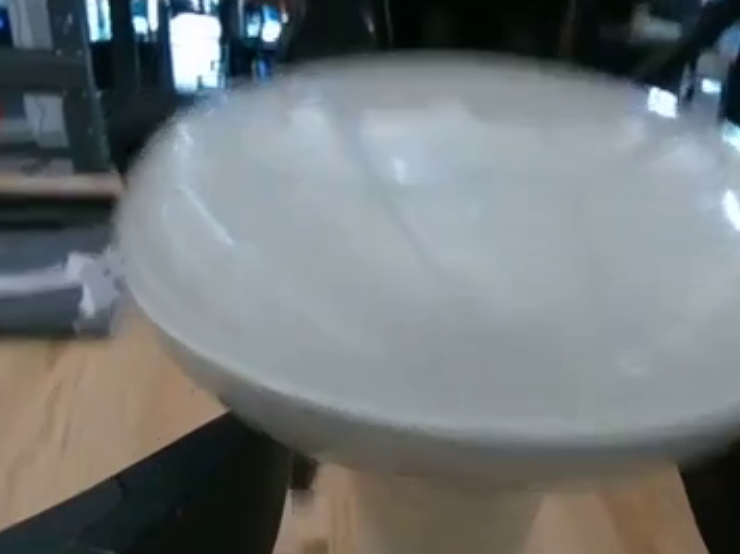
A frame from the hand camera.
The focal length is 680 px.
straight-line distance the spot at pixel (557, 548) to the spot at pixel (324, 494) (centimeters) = 10
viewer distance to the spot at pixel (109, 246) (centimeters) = 50
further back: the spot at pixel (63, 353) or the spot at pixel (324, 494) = spot at pixel (63, 353)
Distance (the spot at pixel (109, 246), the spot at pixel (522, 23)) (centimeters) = 41
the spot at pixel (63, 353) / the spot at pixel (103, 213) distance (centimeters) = 19
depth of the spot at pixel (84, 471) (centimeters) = 30
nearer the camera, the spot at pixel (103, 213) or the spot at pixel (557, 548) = spot at pixel (557, 548)
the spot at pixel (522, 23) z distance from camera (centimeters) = 16
